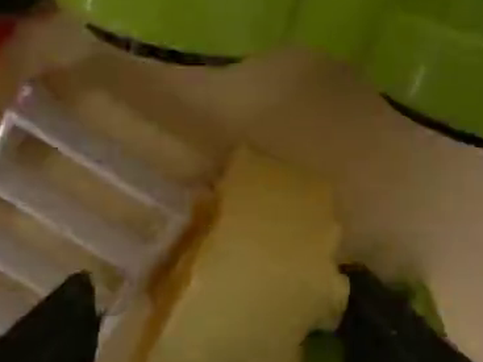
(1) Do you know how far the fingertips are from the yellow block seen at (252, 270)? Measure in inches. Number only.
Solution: 0.6
